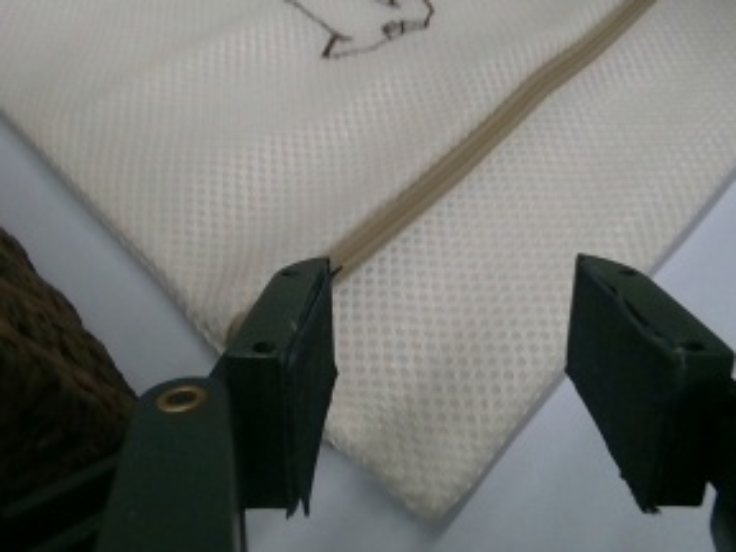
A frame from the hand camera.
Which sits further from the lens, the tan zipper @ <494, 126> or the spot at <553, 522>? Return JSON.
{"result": "tan zipper @ <494, 126>"}
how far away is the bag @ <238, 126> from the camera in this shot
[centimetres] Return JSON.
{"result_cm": 21.1}
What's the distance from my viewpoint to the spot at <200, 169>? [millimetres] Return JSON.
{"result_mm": 201}
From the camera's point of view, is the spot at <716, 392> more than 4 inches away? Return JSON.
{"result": false}
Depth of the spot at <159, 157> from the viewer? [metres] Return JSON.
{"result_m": 0.206}
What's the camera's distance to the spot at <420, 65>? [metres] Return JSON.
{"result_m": 0.220}
